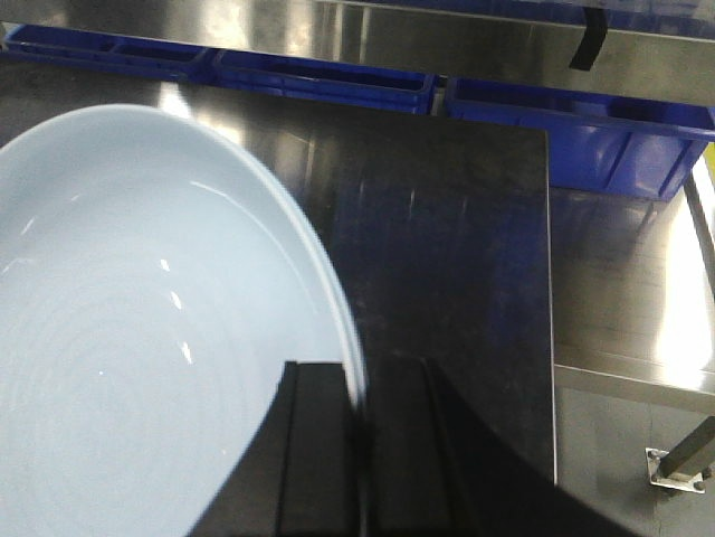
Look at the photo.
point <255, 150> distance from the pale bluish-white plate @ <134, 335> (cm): 35.4
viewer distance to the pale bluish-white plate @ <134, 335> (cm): 17.9
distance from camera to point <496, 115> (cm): 101.0
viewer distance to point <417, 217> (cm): 44.9
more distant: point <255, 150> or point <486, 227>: point <255, 150>
